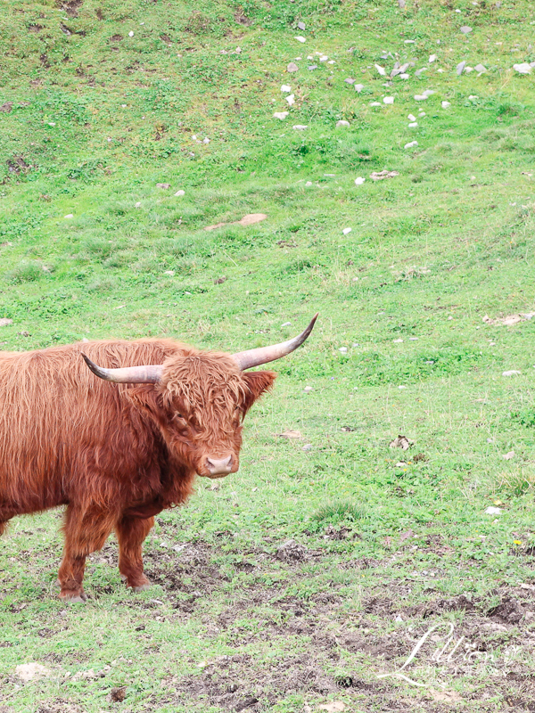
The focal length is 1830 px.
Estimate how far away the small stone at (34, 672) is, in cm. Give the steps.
Edges: (16, 676), (49, 669)
Actual size: about 18.1 cm
Size in the image = sqrt((49 - 16)^2 + (676 - 669)^2) = 34 px
Depth = focal length * actual size / size in the image = 1830 * 18.1 / 34 = 974.2 cm
